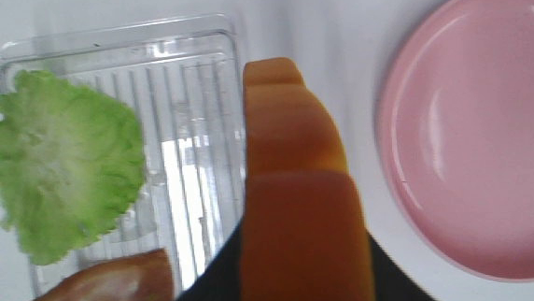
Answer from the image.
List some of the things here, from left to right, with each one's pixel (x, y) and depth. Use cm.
- green lettuce leaf: [72, 156], 30.0 cm
- clear plastic tray: [180, 78], 31.7 cm

